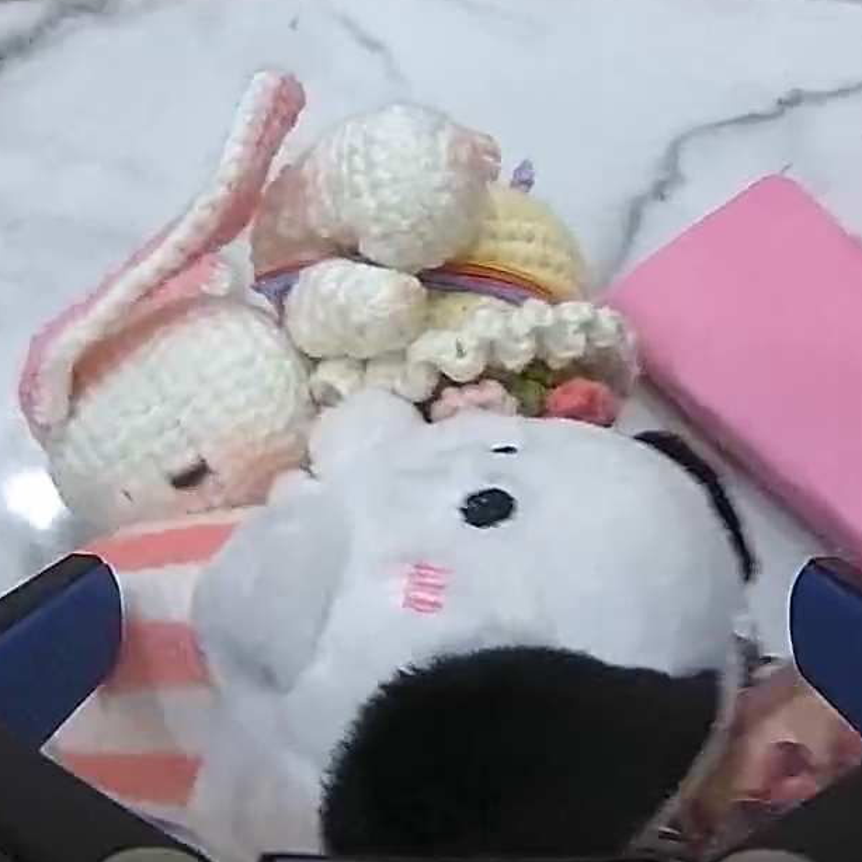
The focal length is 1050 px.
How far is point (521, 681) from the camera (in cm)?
11.4
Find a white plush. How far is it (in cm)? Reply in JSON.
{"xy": [358, 577], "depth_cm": 12.5}
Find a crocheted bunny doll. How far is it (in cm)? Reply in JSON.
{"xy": [163, 400], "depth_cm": 18.1}
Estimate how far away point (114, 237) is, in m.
0.279
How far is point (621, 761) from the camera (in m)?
0.117
